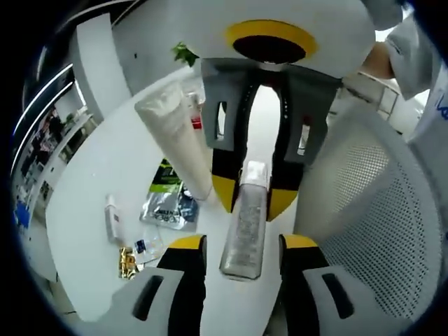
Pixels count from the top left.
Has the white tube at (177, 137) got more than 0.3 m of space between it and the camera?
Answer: No.
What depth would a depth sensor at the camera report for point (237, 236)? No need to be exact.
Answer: 0.10 m.
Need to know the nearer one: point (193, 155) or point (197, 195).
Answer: Point (193, 155).
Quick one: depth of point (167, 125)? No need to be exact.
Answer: 0.11 m.
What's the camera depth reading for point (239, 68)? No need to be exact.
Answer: 0.07 m.
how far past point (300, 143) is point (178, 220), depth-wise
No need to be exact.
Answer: 0.13 m.
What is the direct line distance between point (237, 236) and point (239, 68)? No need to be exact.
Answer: 0.11 m.
